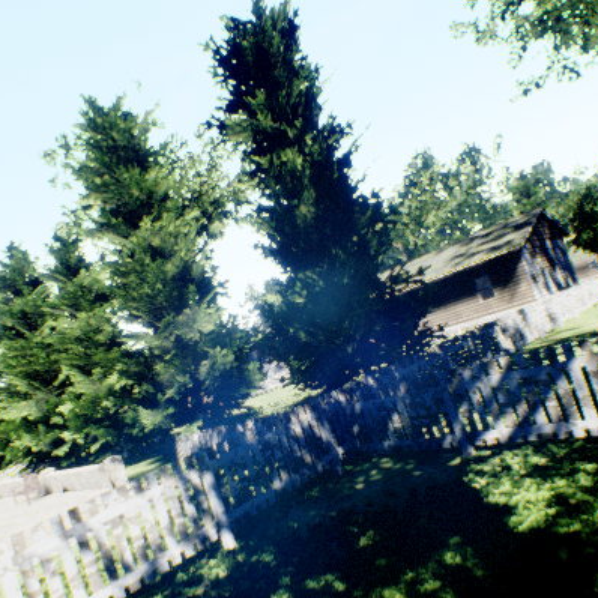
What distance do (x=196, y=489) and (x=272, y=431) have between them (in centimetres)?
168

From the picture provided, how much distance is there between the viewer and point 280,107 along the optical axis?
13.5 meters

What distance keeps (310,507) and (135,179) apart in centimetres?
1492

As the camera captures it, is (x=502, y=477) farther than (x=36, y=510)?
No

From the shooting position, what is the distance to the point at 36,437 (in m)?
21.7

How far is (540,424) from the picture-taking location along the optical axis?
6638mm

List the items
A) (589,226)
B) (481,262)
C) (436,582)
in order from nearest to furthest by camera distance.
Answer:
(436,582)
(481,262)
(589,226)

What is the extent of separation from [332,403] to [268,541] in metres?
3.26

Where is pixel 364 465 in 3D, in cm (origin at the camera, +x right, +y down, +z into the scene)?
(120, 310, 872)

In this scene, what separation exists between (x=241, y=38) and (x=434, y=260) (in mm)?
25262

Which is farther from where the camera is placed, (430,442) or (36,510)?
(36,510)

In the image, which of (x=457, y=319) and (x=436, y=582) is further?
(x=457, y=319)

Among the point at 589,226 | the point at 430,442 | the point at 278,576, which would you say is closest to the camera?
the point at 278,576

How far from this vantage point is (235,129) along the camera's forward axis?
13.8 meters

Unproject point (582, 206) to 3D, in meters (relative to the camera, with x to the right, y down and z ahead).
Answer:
(21.74, -6.94, 38.82)

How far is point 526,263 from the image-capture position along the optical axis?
29.7m

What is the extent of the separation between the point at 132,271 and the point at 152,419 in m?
5.13

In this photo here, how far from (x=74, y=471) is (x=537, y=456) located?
1635cm

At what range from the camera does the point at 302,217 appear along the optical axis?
1307 cm

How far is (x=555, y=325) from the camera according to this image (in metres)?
20.1

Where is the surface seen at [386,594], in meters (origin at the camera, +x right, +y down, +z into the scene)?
(0.78, 2.63, 4.07)

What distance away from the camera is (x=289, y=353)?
1361 cm

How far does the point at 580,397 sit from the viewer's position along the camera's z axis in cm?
624
